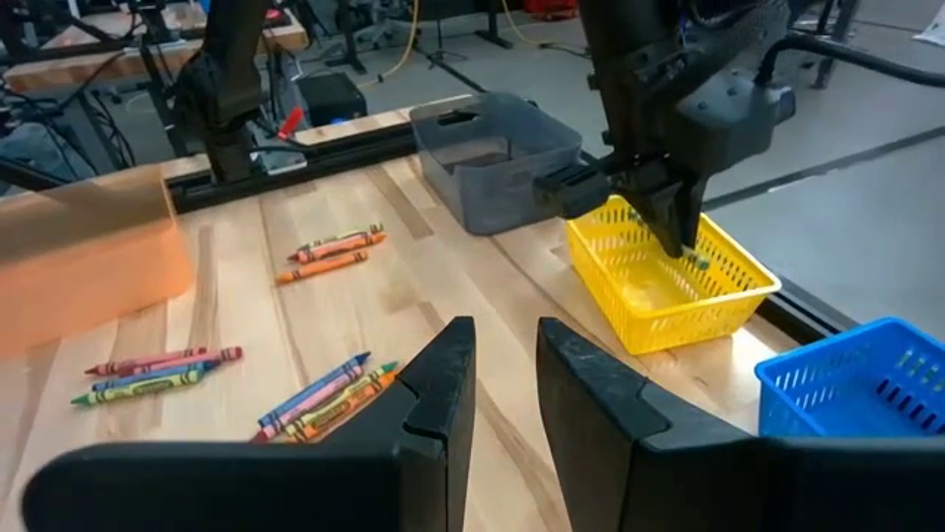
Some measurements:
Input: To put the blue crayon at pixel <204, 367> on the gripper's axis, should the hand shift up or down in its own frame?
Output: down
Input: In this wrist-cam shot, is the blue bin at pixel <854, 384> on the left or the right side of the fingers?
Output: right
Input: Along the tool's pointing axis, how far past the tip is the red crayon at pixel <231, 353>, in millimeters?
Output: 238 millimeters
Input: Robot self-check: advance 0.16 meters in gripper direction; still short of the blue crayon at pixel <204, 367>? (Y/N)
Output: Y
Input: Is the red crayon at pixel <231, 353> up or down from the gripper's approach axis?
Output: down
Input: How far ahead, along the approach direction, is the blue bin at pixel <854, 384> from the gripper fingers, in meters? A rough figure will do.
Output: 0.17 meters
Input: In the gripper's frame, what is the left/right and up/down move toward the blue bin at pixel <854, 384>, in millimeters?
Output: right 242 millimeters, down 129 millimeters
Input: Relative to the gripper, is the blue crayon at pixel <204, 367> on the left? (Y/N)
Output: Y
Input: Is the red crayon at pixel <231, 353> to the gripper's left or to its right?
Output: left
